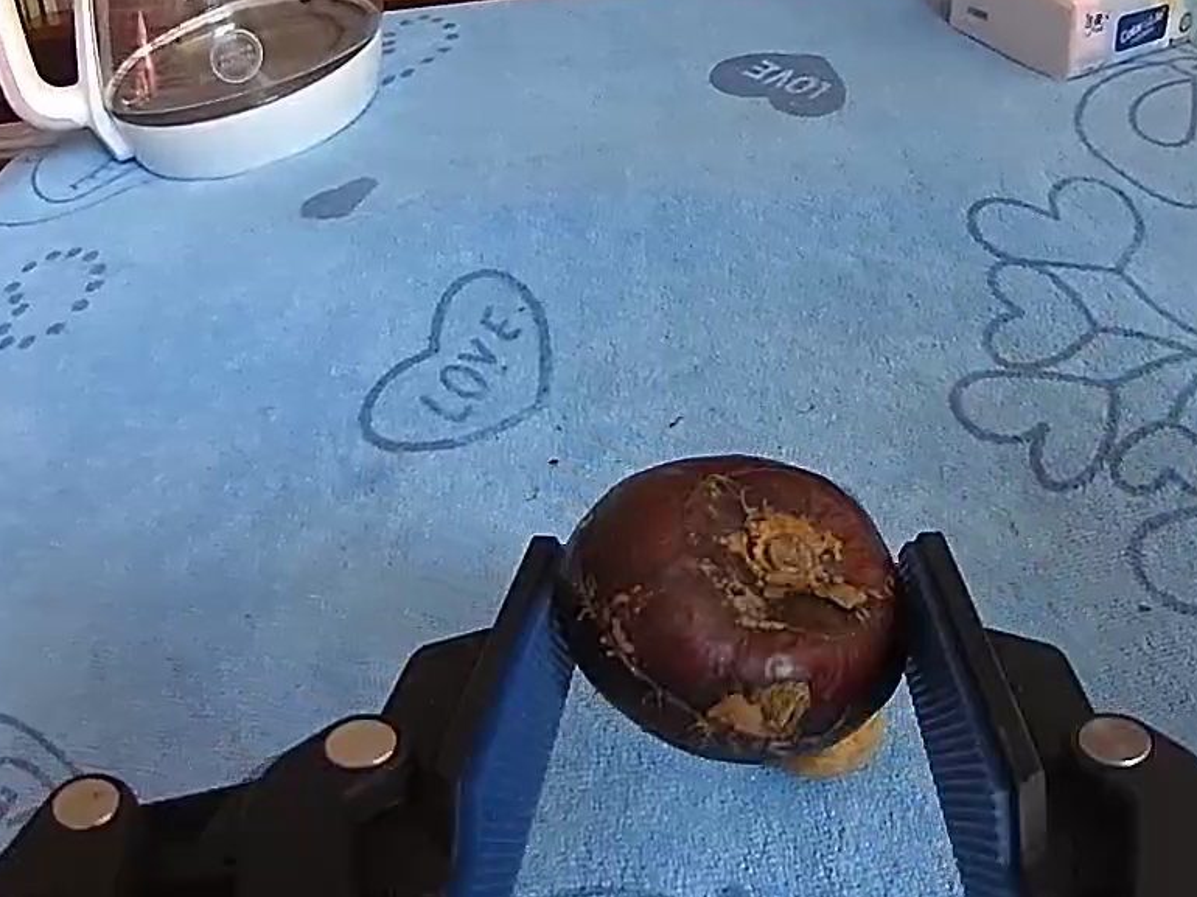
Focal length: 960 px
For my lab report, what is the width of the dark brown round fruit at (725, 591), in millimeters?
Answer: 38
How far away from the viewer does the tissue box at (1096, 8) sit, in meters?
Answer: 0.446
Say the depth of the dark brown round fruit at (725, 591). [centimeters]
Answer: 10.0
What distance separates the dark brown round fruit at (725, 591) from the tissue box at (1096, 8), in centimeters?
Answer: 43.4
